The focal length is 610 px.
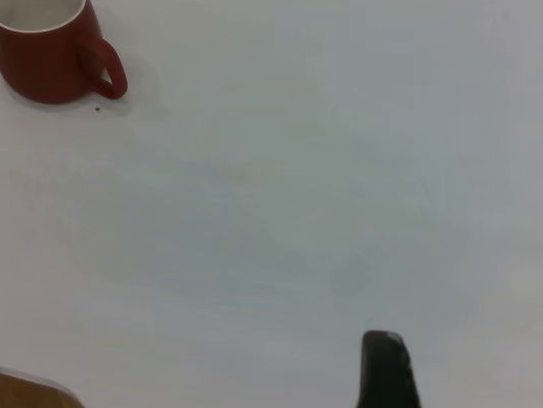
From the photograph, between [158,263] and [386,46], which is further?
[386,46]

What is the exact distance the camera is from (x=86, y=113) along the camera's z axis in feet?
1.87

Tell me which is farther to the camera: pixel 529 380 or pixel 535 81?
pixel 535 81

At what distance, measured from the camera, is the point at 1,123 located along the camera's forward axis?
0.56 metres

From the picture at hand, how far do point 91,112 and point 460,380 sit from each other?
1.283 feet

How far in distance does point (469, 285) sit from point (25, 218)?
1.211 ft

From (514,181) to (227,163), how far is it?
263 millimetres

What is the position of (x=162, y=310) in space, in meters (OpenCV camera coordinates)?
(-0.084, 0.082, 0.480)

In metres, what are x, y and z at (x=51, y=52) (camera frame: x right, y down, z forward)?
(-0.181, -0.125, 0.515)

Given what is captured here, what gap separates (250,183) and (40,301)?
7.72 inches

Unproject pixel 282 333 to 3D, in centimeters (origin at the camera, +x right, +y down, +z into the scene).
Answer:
(0.8, 10.0, 47.7)

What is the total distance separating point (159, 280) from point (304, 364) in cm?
13.2

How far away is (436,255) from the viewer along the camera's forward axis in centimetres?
52.3

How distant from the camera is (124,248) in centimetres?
50.4

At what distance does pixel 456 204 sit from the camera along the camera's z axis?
1.804ft

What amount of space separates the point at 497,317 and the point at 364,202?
144mm

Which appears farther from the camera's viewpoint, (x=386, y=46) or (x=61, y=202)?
(x=386, y=46)

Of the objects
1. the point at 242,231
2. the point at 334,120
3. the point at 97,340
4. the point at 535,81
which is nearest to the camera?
the point at 97,340

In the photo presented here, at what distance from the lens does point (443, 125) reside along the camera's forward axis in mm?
596

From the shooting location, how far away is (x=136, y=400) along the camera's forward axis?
0.44 metres

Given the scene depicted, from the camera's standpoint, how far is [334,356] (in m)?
0.47

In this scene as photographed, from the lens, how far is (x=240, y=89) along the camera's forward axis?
59.9 cm

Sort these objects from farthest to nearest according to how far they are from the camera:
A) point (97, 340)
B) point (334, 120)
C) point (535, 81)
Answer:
point (535, 81)
point (334, 120)
point (97, 340)
